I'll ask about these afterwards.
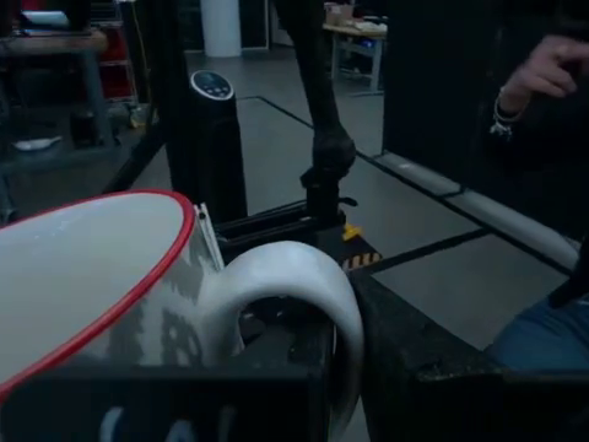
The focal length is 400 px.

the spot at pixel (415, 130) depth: 305 cm
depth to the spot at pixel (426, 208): 258 cm
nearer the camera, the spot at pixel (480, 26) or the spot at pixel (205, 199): The spot at pixel (205, 199)
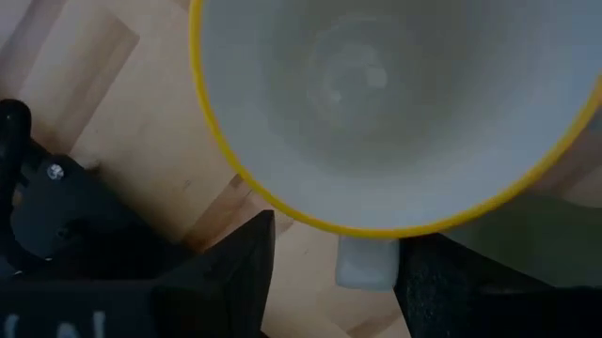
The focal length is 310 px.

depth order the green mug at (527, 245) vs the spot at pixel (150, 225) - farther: The spot at pixel (150, 225)
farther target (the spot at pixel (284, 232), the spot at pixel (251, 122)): The spot at pixel (284, 232)
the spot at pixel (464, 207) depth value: 7 cm
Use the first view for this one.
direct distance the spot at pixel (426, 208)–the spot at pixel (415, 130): 78 cm
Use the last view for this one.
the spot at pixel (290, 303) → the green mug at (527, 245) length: 15 cm
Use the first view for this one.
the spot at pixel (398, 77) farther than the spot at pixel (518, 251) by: 94 cm
